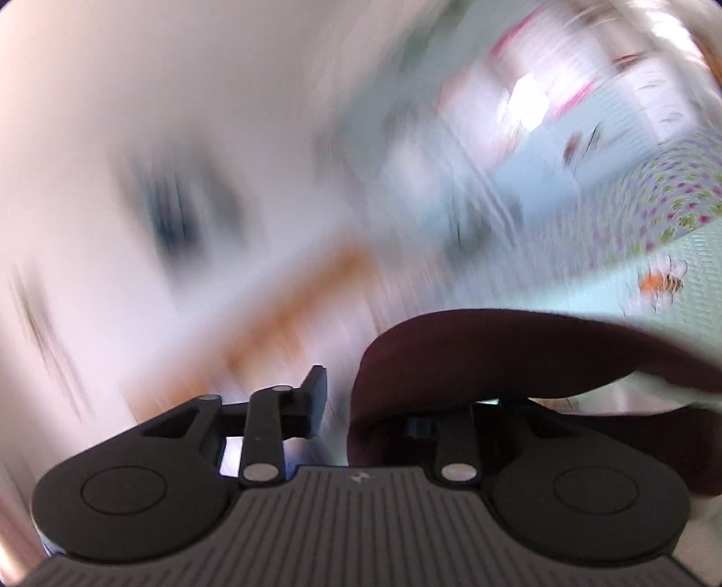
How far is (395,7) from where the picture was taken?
1835mm

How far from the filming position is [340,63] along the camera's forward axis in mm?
2361

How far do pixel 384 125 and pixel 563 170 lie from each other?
1.457 m

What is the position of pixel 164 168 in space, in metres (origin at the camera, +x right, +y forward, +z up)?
(-1.326, 1.882, 0.840)

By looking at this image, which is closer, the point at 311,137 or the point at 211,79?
the point at 211,79

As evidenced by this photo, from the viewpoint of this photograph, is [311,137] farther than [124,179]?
Yes

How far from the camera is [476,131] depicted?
2158mm

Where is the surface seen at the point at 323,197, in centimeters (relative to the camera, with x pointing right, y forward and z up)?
(-29.1, 254.5, 74.1)

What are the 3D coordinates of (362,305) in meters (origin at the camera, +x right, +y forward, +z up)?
(0.008, 1.632, -0.060)

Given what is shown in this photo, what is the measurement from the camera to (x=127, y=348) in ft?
4.943

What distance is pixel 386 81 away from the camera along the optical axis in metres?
2.290

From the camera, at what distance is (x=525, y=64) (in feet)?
5.395

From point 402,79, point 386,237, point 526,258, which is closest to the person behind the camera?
point 526,258

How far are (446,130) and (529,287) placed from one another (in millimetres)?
1834

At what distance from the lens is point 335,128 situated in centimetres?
279.0

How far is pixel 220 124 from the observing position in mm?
2213

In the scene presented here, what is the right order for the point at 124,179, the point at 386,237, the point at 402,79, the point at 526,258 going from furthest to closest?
the point at 386,237
the point at 402,79
the point at 124,179
the point at 526,258

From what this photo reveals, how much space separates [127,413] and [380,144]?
2.683 meters

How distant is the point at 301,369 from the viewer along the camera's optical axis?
1.360 meters

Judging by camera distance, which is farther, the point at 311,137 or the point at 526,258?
the point at 311,137

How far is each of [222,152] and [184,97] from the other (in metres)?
0.534

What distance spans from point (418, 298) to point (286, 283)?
2.800 ft

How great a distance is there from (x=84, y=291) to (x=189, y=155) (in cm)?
118.0
